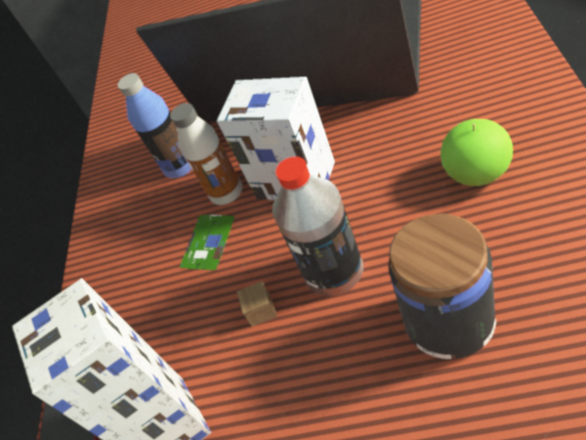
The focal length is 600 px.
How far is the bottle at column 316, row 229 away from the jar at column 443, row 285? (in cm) 13.7 cm
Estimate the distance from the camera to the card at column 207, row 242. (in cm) 78.0 cm
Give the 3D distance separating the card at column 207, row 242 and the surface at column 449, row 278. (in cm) 36.3 cm
